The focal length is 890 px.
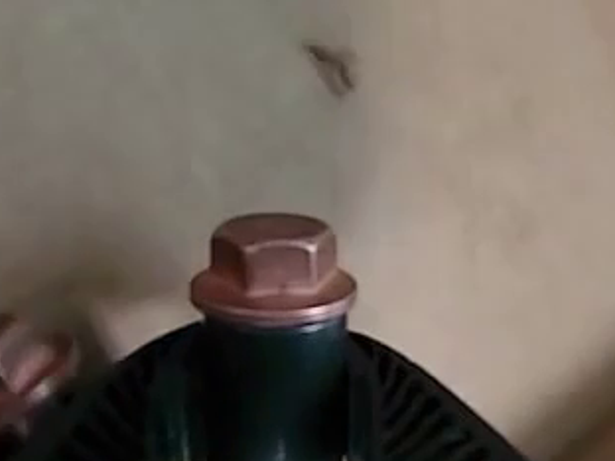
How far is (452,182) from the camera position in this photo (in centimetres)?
17.8

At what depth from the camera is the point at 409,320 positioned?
0.176 metres

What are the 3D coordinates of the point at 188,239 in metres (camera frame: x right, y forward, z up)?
(-0.021, 0.154, -0.002)

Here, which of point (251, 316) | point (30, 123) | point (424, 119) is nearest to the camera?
point (251, 316)

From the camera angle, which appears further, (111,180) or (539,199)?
(539,199)

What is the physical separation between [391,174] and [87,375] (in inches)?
2.63

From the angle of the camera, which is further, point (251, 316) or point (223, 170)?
point (223, 170)

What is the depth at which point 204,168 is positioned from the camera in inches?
6.06

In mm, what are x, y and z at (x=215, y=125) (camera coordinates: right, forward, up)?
(-16, 154, 18)

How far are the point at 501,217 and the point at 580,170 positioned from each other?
2.3 centimetres

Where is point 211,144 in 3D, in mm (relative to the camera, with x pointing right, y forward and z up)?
(-17, 154, 15)

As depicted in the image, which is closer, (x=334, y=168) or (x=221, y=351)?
(x=221, y=351)

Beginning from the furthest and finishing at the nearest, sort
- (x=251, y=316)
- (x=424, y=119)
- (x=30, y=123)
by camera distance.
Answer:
(x=424, y=119) > (x=30, y=123) > (x=251, y=316)

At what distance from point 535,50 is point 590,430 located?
0.084 metres

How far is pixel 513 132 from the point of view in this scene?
0.184 m

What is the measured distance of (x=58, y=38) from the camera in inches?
5.55

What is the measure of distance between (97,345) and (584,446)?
0.111m

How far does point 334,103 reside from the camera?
164mm

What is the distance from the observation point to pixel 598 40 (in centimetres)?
19.2

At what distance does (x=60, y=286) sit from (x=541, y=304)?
10.1 cm

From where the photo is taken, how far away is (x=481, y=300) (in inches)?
7.24

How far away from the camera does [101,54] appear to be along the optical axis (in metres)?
0.144

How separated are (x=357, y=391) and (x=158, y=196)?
5.2 cm
